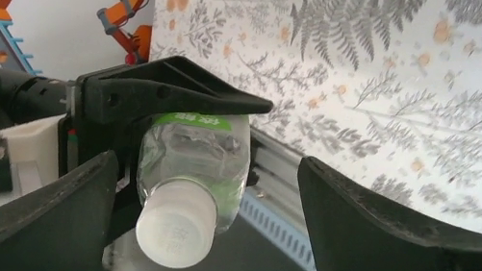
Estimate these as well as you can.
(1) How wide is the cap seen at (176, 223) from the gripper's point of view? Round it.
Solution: 3 cm wide.
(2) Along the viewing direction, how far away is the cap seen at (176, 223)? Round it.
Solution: That's 15 cm.
